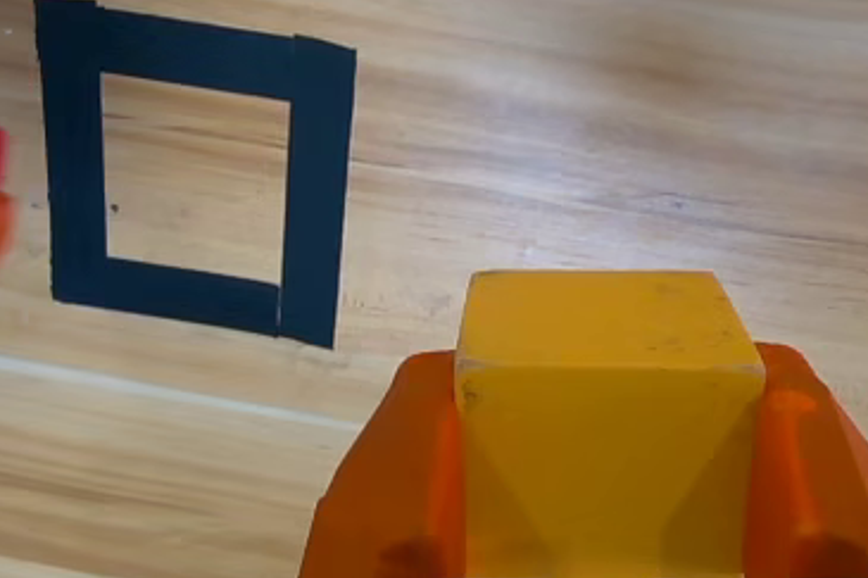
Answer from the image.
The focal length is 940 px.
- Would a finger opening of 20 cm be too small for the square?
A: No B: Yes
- A
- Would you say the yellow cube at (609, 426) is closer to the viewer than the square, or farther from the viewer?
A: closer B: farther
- A
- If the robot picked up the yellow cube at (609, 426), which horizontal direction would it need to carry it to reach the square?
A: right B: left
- B
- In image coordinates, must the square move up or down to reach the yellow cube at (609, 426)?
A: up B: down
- B
